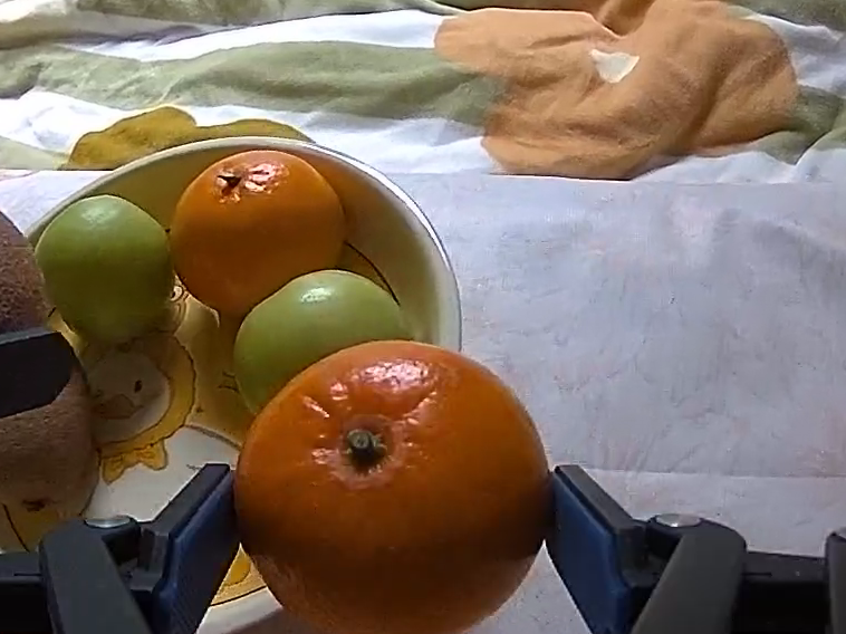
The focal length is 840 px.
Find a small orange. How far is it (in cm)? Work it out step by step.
Pixel: (259, 220)
Opposite edges: (175, 268), (331, 185)
Size in pixels = √((331 − 175)² + (268 − 185)²) = 177 px
True size ≈ 6.2 cm
Depth = focal length × true size / size in pixels = 840 × 6.2 / 177 = 29.4 cm
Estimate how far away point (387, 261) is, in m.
0.29
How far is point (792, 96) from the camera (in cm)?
54.9
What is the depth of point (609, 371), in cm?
26.8
